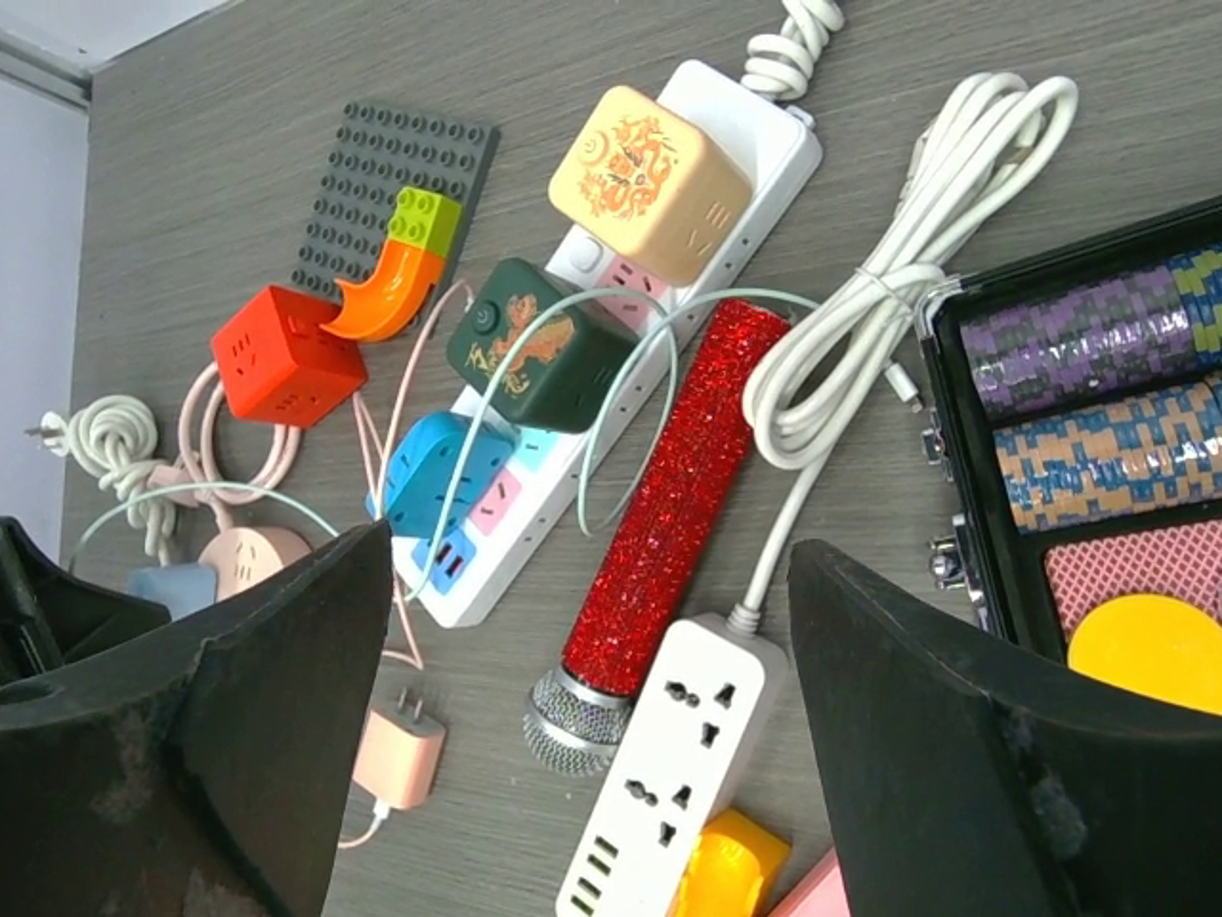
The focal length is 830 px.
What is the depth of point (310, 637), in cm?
11.1
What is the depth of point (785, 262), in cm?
38.4
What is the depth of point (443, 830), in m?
0.46
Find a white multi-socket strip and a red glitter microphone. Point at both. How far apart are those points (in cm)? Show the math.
White multi-socket strip: at (703, 707), depth ≈ 35.6 cm
Red glitter microphone: at (579, 702), depth ≈ 37.0 cm
Gap across the image ≈ 5.4 cm
Depth gap = 37.0 − 35.6 = 1.4 cm
Distance = √(gap across the image² + depth gap²) = √(5.4² + 1.4²) = 5.6 cm
